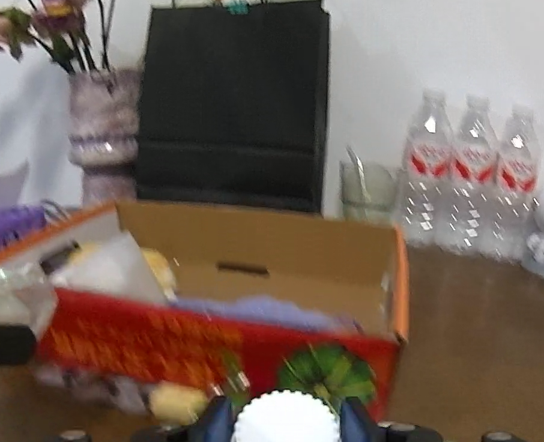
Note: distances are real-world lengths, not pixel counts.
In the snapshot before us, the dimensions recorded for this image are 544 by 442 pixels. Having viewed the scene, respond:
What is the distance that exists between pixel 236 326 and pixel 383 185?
0.438m

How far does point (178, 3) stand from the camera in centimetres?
63.5

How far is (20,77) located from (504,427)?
3.231ft

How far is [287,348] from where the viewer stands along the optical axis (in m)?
0.243

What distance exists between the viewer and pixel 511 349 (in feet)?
1.149

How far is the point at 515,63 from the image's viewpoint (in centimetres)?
54.9

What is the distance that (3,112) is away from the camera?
32.63 inches

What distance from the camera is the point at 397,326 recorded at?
0.786 ft

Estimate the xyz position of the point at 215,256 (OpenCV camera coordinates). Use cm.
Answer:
(-6.3, 4.0, 50.0)

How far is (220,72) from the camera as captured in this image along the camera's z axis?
0.570 meters

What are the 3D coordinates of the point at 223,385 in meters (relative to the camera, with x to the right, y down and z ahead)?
(-0.031, 0.101, 0.262)

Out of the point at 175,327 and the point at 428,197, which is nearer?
the point at 175,327

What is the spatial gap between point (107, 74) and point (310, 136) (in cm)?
31.5

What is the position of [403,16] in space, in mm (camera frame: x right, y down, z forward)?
(184, -304, 581)

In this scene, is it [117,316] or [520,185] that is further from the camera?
[520,185]

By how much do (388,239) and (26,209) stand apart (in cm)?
42.0

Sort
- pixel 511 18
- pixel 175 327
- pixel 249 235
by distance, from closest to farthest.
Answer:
pixel 175 327 < pixel 249 235 < pixel 511 18

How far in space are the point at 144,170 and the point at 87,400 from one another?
0.406m

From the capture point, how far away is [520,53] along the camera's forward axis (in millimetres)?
543

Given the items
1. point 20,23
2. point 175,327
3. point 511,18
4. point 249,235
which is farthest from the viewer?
point 20,23

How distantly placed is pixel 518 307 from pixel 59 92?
84.1cm

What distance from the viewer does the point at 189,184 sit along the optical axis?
0.610 m

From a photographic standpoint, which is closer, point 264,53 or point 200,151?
point 264,53
